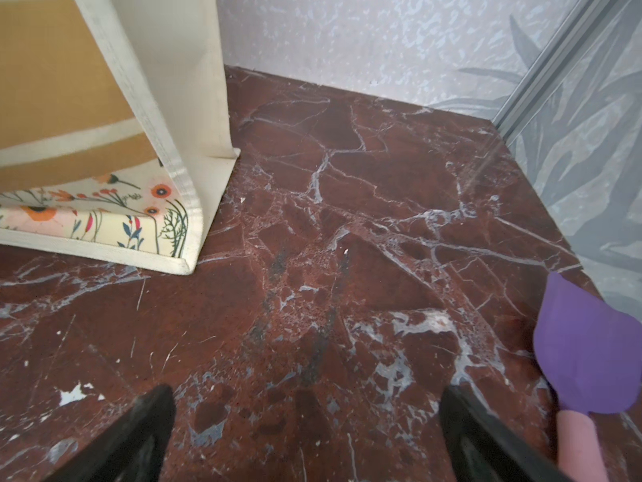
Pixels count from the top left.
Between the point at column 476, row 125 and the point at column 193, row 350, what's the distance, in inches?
18.3 inches
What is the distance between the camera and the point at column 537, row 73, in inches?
16.2 inches
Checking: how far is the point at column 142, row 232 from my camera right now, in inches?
7.7 inches
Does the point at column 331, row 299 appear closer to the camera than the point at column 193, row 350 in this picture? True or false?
False
